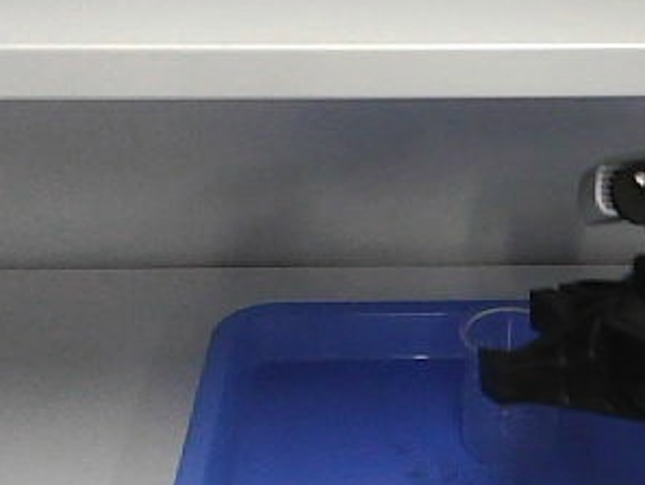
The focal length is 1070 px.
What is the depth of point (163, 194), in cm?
78.0
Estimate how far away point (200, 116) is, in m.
0.756
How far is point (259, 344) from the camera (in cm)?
67.2
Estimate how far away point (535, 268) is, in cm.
80.7
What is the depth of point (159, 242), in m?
0.796
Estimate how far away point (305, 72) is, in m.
0.365
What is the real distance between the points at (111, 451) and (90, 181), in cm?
24.2
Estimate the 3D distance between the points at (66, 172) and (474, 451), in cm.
37.2
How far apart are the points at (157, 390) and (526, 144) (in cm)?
31.2
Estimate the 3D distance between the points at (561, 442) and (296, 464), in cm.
14.9
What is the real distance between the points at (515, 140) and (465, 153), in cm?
3.7
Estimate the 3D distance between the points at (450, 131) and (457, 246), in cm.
9.3
